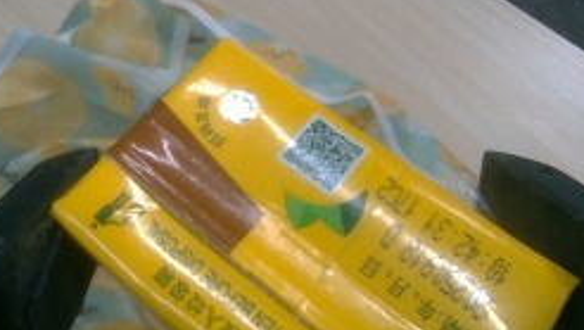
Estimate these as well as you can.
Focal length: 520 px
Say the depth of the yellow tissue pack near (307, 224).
approximately 2.8 inches
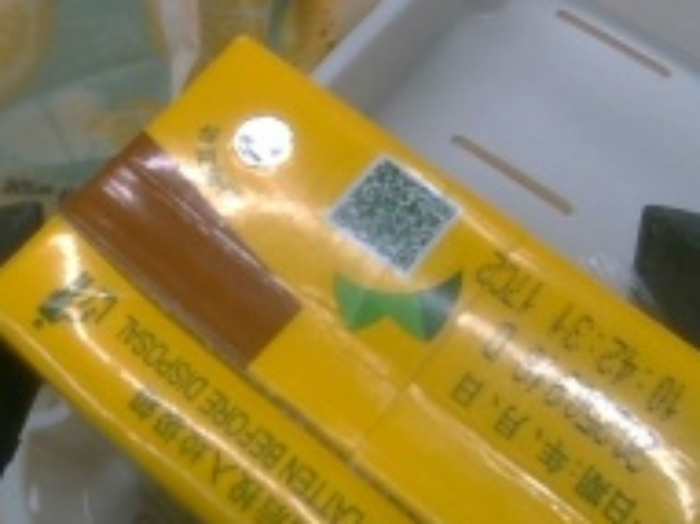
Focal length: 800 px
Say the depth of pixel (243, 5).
approximately 6.7 inches
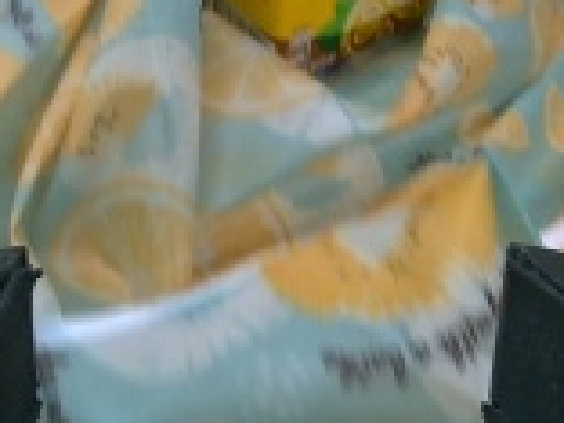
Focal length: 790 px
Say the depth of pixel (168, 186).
approximately 7.9 inches
